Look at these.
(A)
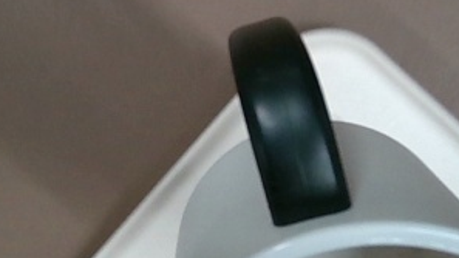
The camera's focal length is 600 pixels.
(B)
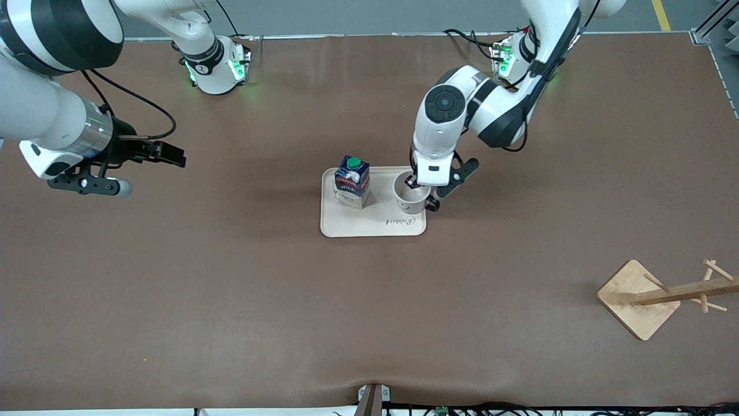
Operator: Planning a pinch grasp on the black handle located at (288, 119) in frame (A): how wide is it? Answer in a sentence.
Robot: It's about 1.5 cm across.
